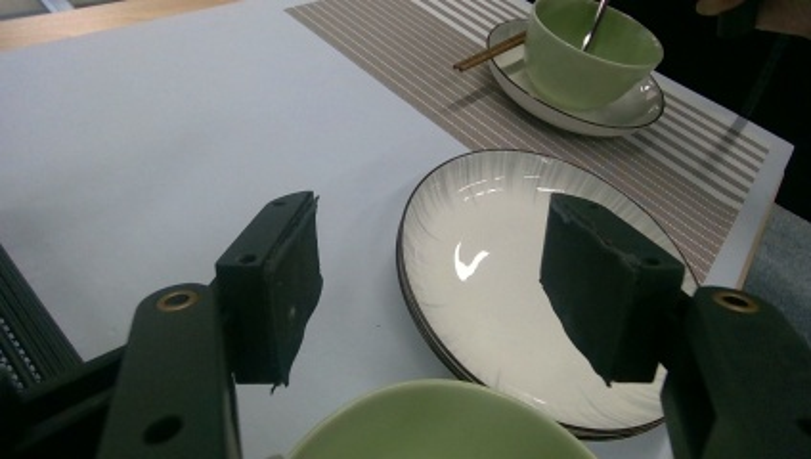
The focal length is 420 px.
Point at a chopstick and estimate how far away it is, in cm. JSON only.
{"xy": [482, 56], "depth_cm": 38.8}
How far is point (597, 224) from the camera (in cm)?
9.2
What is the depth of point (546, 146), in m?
0.365
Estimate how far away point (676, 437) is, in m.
0.068
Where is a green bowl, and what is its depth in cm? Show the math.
Position in the image: (582, 81)
Edges: (525, 55), (662, 55)
Size in the image = 662 − 525 = 137 px
Physical size ≈ 11.9 cm
Distance = focal length × physical size ÷ size in the image = 420 × 11.9 ÷ 137 = 36.5 cm
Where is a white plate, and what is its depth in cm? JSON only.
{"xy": [634, 109], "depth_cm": 39.8}
